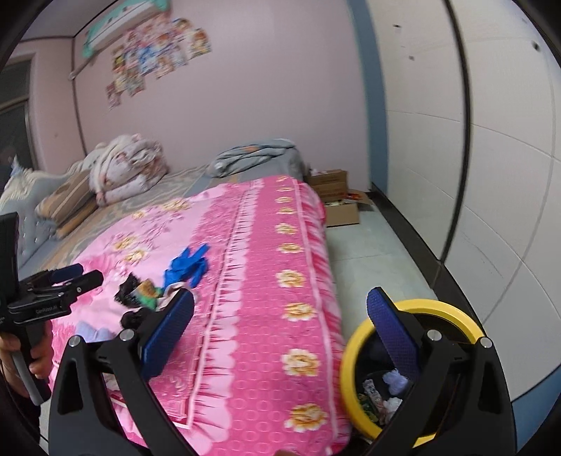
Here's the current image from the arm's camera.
With the glove seen at (185, 264) set to zero depth, the spot at pixel (258, 47) sits at 2.7 ft.
The distance between the lens and the yellow-rimmed bin seen at (351, 364) is 0.8 ft.
The 3D distance between the yellow-rimmed bin seen at (351, 364) and the glove seen at (185, 264) comes to 1.2 ft.
Depth comparison of the spot at pixel (340, 200) and the spot at pixel (398, 249): the farther is the spot at pixel (340, 200).
